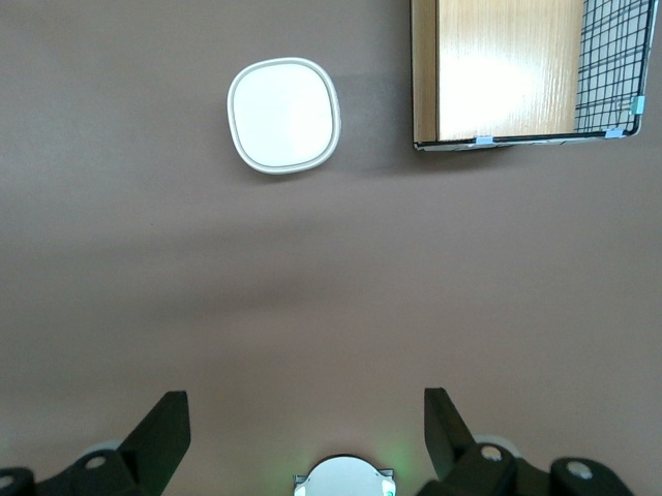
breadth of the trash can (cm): 13
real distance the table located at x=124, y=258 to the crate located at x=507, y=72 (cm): 62
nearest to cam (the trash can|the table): trash can
